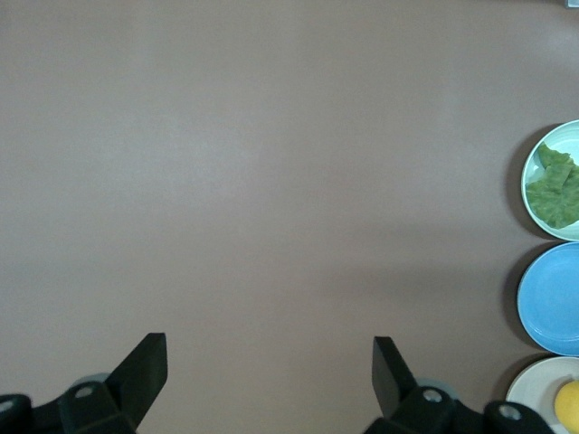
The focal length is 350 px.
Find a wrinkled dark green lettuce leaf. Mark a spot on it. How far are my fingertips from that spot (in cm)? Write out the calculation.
Where the fingertips would meet: at (270, 353), depth: about 16.4 cm
Wrinkled dark green lettuce leaf: at (554, 194), depth: about 58.0 cm
Ahead = object depth - fingertip depth = 58.0 - 16.4 = 41.6 cm
Right of the fingertips: about 44.7 cm
Down from the fingertips: about -10.6 cm
Straight-line distance = sqrt(ahead^2 + right^2 + down^2) = sqrt(41.6^2 + 44.7^2 + (-10.6)^2) = 62.0 cm
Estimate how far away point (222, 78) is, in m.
0.58
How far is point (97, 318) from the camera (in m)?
0.62
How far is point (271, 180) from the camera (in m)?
0.60
